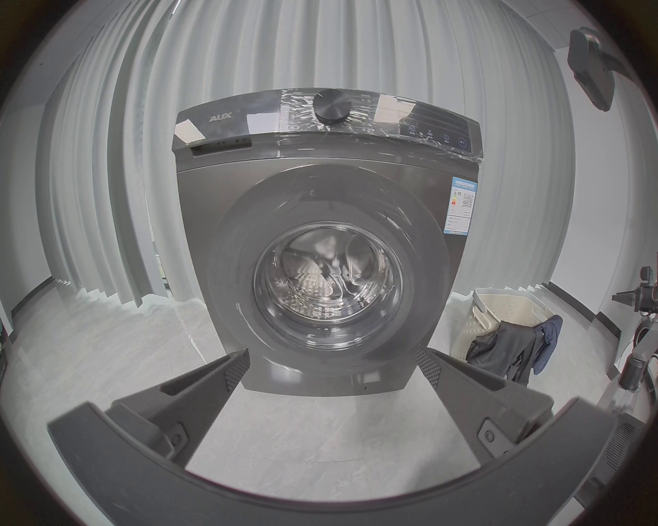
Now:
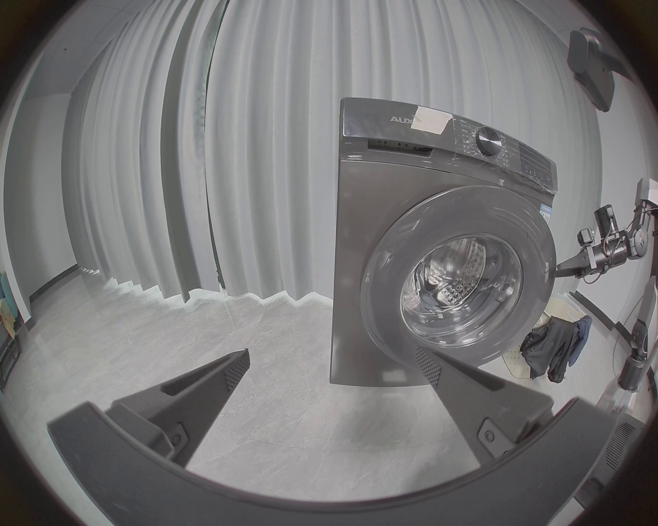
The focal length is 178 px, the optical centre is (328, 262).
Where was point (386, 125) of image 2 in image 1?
[206, 127]
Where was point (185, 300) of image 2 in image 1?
[137, 306]
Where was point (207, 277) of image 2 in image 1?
[156, 284]
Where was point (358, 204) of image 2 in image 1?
[196, 212]
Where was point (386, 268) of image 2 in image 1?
[226, 274]
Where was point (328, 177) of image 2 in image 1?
hidden
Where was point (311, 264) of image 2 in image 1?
hidden
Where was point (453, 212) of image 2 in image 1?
[288, 204]
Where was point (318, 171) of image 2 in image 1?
hidden
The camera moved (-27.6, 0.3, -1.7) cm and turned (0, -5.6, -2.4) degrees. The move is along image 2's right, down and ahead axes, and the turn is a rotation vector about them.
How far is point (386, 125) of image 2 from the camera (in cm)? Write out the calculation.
In image 1: (206, 127)
Lens distortion: too large to triangulate
Depth ≈ 25.4 cm
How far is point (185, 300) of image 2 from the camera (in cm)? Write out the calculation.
In image 1: (137, 306)
Lens distortion: too large to triangulate
Depth ≈ 91.0 cm
